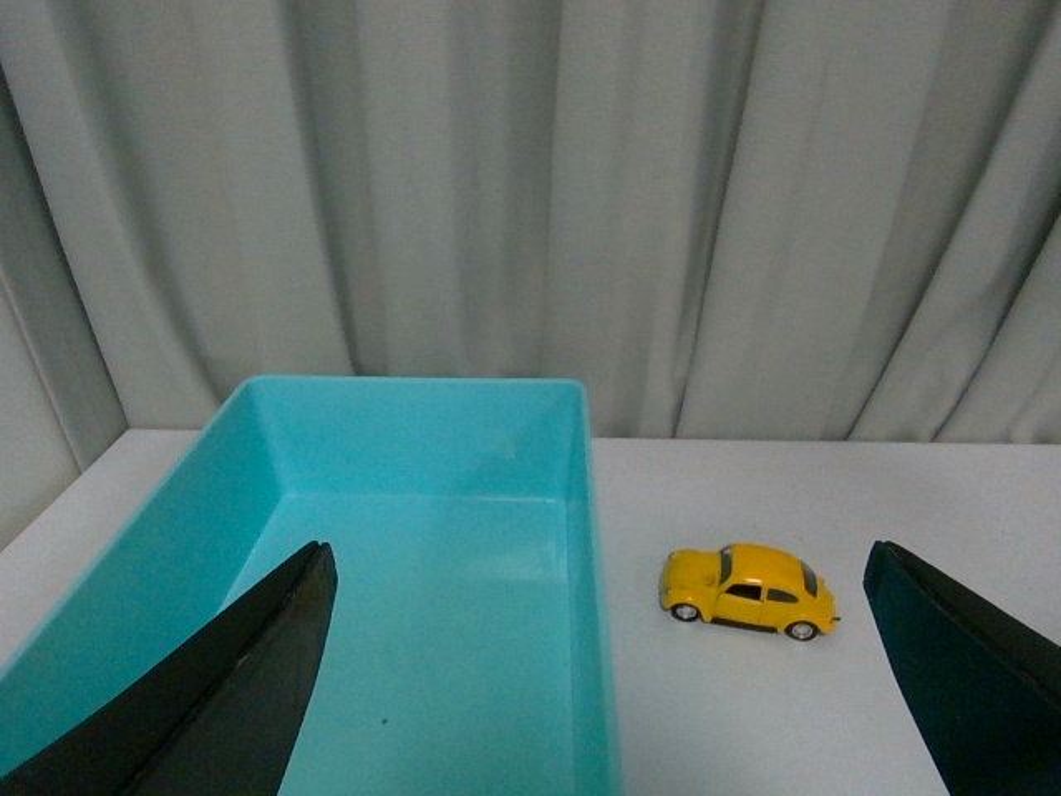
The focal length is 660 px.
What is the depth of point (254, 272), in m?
0.485
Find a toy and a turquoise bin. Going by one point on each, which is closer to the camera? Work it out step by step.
Toy: at (756, 587), depth ≈ 39.1 cm
Turquoise bin: at (448, 488), depth ≈ 50.1 cm
Comparison: 39.1 < 50.1
Closer: toy
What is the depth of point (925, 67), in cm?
41.0
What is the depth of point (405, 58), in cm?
40.6
